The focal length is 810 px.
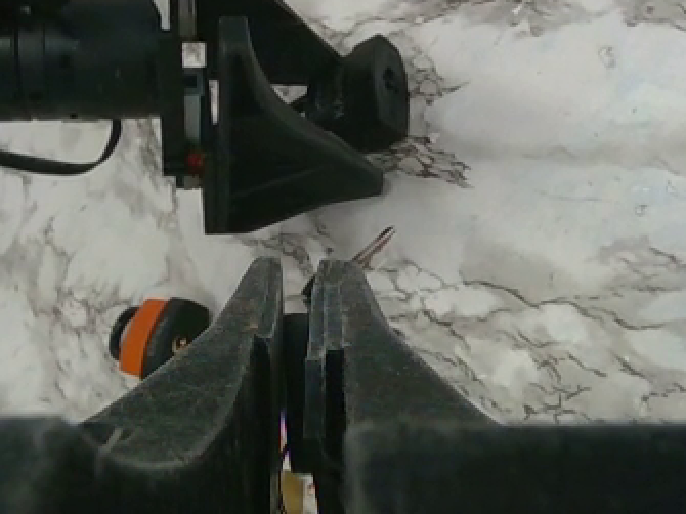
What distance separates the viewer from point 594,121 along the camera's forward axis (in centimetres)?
33.6

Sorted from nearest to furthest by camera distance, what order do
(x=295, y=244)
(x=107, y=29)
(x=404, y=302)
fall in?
(x=107, y=29) → (x=404, y=302) → (x=295, y=244)

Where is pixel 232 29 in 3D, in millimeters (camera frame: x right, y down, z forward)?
(-41, -84, 292)

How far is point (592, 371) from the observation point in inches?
11.70

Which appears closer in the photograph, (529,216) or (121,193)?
(529,216)

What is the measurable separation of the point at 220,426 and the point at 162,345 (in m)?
0.35

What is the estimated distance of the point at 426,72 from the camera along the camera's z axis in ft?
1.34

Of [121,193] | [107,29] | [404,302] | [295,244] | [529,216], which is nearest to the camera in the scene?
[107,29]

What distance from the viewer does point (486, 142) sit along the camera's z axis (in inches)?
14.44

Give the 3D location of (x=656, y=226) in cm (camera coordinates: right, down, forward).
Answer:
(11.8, -1.2, 30.2)

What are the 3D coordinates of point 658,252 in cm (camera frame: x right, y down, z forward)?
(11.6, -0.2, 29.8)

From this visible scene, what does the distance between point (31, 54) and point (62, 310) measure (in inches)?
9.70

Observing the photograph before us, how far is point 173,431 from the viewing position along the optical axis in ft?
0.25

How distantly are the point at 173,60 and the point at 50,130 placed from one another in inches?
14.25

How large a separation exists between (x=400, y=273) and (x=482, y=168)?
60mm

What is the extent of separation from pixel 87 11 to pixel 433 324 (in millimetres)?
193

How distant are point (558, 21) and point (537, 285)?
131 mm

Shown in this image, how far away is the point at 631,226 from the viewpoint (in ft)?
1.01

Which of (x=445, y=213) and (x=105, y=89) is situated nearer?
(x=105, y=89)

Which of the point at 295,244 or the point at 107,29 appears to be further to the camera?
the point at 295,244

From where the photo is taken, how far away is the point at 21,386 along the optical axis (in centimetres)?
51.6

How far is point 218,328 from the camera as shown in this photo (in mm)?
109

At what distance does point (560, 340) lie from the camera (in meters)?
0.31
